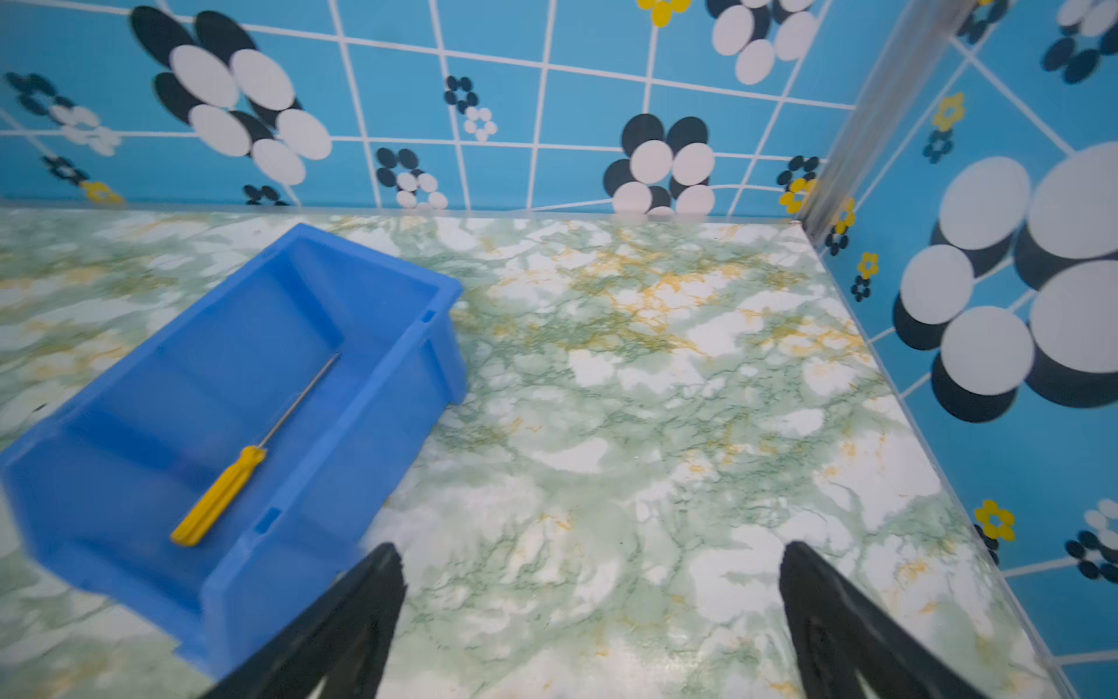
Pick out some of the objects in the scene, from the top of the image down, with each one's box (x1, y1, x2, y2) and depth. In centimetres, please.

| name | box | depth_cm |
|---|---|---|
| blue plastic bin | [0, 225, 466, 677] | 25.8 |
| yellow screwdriver | [171, 354, 339, 547] | 28.1 |

